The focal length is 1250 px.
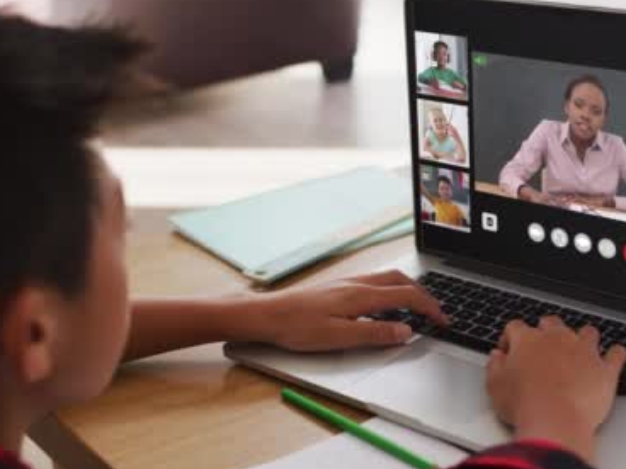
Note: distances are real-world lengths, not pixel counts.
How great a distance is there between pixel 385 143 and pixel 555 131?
2.10m

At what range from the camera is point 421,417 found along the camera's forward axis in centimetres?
86

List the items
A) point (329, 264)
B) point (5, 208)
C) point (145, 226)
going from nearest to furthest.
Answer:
point (5, 208)
point (329, 264)
point (145, 226)

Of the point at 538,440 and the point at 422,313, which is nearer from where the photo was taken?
the point at 538,440

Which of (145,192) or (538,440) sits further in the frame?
(145,192)

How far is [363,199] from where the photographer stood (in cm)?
128

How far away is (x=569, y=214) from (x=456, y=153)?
117mm

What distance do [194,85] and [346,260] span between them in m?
2.34

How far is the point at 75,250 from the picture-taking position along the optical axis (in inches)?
26.6

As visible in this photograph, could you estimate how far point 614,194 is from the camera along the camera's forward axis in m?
0.98

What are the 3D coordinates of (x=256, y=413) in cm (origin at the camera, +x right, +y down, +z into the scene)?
(-4, 13, 91)

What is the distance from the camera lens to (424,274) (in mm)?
1090

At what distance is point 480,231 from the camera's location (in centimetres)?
109

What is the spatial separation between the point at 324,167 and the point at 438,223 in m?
1.84

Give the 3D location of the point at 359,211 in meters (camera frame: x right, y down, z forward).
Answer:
(0.05, -0.02, 1.25)

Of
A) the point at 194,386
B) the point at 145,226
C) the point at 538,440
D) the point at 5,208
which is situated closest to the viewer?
the point at 5,208

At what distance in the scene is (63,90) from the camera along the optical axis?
25.8 inches

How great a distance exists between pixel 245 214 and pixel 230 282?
0.15m

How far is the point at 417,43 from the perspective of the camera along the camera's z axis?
1.08 meters

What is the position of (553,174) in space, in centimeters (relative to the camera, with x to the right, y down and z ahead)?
(20, -5, 101)

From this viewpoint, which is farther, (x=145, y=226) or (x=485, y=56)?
(x=145, y=226)

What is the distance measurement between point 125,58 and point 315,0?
9.00 feet

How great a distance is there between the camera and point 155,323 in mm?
993
